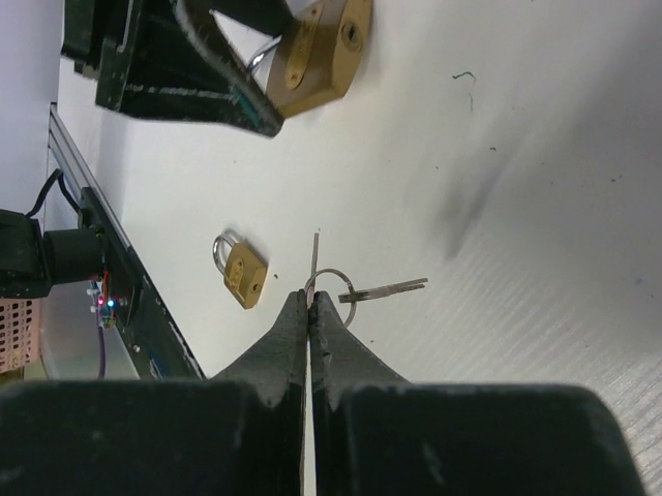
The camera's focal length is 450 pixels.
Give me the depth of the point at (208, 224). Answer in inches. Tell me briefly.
Maybe 14.0 in.
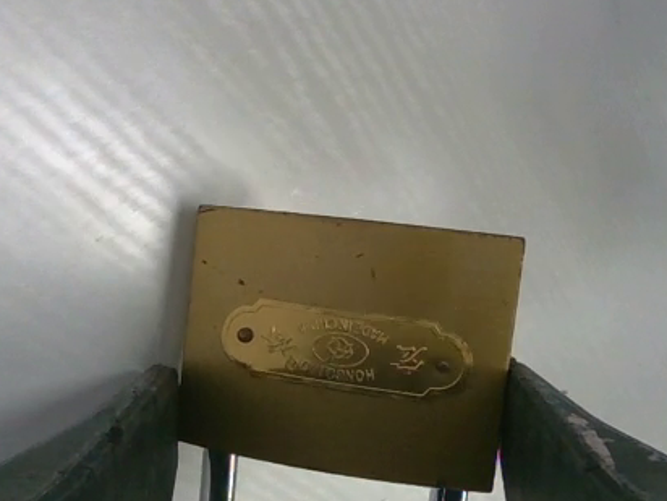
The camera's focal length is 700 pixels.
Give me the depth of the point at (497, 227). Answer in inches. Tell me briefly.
Maybe 8.8 in.
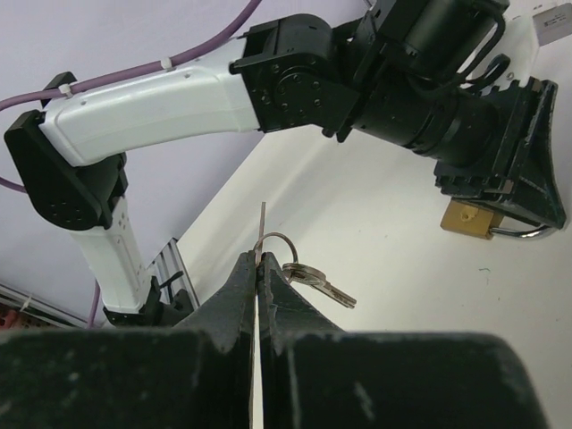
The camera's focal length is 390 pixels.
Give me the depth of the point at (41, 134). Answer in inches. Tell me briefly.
Maybe 12.0 in.
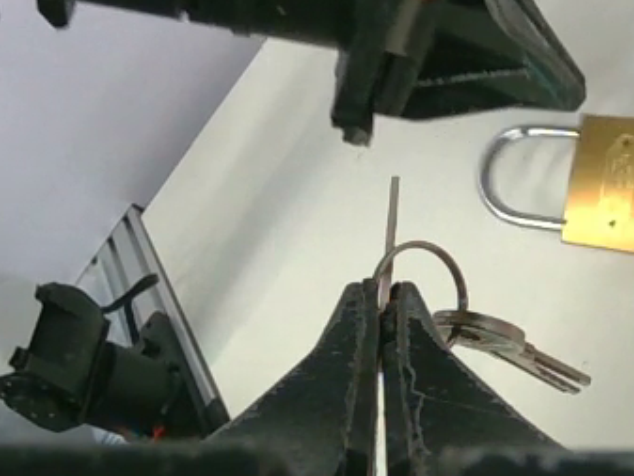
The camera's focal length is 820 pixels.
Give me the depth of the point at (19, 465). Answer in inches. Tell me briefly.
Maybe 1.4 in.
